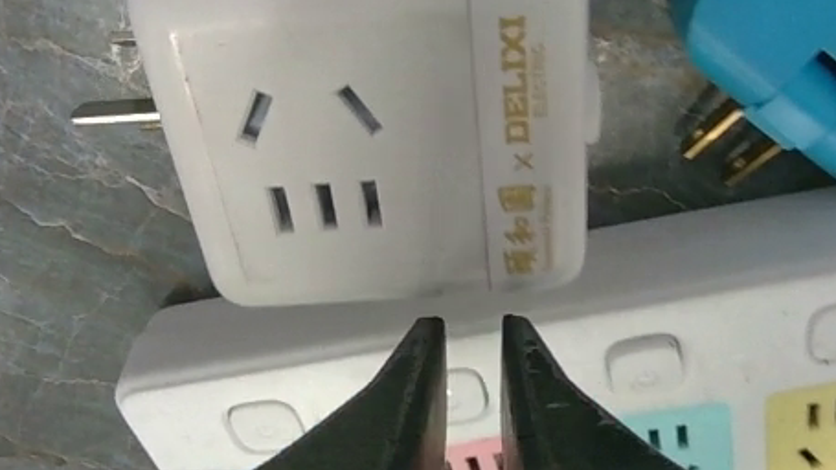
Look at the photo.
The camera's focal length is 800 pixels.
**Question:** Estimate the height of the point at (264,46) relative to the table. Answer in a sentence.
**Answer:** It's 58 mm up.

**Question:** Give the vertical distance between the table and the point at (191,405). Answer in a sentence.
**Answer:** Its height is 31 mm.

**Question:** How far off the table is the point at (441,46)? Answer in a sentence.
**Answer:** Its height is 58 mm.

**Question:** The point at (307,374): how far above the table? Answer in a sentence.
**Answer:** It's 31 mm up.

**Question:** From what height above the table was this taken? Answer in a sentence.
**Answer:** The camera is at 152 mm.

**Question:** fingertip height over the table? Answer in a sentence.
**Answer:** The drop is 39 mm.

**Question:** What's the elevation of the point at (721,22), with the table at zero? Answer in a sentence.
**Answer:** It's 17 mm up.

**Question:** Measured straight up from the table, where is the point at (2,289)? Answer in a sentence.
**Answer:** Its height is 0 mm.

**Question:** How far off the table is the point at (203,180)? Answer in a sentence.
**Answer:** Its height is 58 mm.

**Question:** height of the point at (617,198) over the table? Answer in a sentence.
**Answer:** It's 0 mm up.

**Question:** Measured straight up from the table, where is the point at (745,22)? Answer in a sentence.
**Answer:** It's 17 mm up.

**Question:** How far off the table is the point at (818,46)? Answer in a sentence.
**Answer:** Its height is 17 mm.

